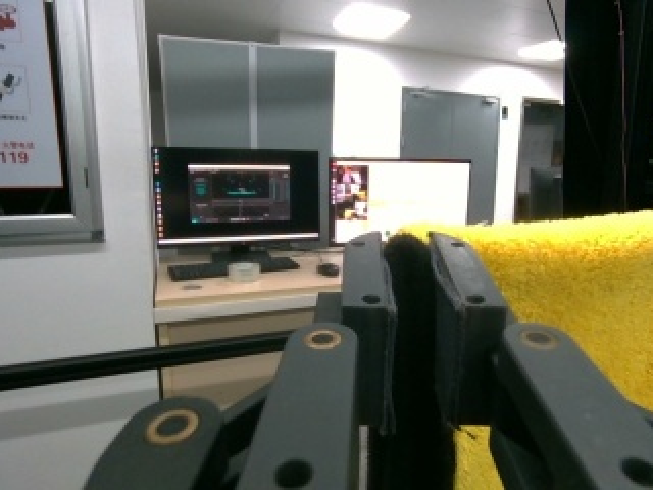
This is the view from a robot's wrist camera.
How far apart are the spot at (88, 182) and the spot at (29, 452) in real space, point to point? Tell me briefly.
roughly 70.5 centimeters
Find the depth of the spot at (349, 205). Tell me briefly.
Around 175.5 centimeters.
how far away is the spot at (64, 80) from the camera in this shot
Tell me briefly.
About 106.6 centimeters from the camera.
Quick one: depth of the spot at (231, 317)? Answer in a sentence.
It's 129.4 centimeters away.
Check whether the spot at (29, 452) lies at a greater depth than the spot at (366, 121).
no
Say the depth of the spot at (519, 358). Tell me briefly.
Depth: 6.3 centimeters.
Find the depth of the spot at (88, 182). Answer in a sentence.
It's about 111.6 centimeters away.
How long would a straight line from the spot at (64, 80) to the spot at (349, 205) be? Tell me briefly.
Looks like 100.7 centimeters.
